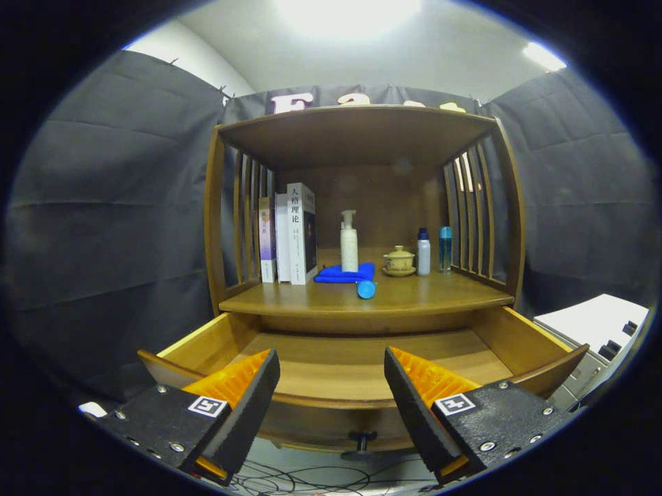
The camera sees the surface at [255, 111] at a depth of 107 centimetres.
The Euclidean distance from the surface at [190, 254] to the surface at [255, 111] measures 102 centimetres.
The estimated distance from the surface at [241, 300] to the surface at [457, 292] is 41 centimetres.
Taking depth into account, the surface at [452, 314] and the surface at [392, 335] are 14 centimetres apart.
The z-distance from the camera to the surface at [452, 314] is 42 centimetres.
The camera's distance to the surface at [190, 254] comes out to 88 centimetres.
